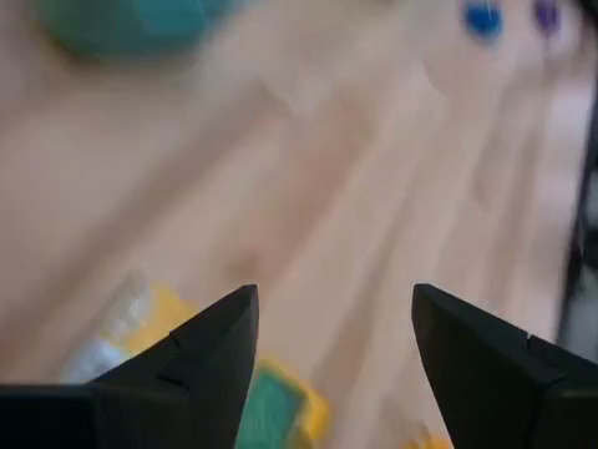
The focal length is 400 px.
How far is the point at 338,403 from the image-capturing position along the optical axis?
21.3 cm

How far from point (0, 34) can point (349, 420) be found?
0.246 metres

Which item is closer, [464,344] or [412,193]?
[464,344]

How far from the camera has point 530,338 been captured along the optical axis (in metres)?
0.073

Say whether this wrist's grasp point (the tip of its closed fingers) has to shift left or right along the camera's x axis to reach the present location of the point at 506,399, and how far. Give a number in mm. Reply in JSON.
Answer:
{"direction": "right", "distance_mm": 24}

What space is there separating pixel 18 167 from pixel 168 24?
8.9cm

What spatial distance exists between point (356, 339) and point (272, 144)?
123 mm

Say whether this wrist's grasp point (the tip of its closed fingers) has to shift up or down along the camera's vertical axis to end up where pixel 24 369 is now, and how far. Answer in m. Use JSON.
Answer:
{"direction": "down", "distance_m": 0.034}

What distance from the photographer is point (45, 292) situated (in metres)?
0.159

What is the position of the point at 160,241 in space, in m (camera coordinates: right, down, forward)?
(-0.064, 0.008, 0.187)

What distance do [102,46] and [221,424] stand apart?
17.5 centimetres

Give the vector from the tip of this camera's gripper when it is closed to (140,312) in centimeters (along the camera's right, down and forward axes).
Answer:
(-8.0, 1.8, 6.6)

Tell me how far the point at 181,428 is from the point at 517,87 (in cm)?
47.4

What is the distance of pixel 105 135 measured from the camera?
186 millimetres

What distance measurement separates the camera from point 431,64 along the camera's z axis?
0.345 meters

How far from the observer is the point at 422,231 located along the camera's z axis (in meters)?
0.284

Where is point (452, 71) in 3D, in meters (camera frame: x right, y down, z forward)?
(0.138, -0.137, 0.361)

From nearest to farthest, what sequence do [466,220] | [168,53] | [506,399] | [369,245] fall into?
1. [506,399]
2. [168,53]
3. [369,245]
4. [466,220]

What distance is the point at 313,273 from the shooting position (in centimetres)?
22.6

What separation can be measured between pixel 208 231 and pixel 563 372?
165mm

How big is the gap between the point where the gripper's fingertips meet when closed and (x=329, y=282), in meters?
0.122

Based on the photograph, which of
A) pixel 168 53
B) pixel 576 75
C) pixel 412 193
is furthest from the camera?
pixel 576 75

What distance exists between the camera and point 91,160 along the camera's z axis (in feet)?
0.592

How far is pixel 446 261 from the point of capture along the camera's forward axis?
28.8cm

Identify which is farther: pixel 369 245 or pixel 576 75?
pixel 576 75

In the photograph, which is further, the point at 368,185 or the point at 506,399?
the point at 368,185

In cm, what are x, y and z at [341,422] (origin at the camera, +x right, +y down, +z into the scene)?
(2.3, 10.5, 21.1)
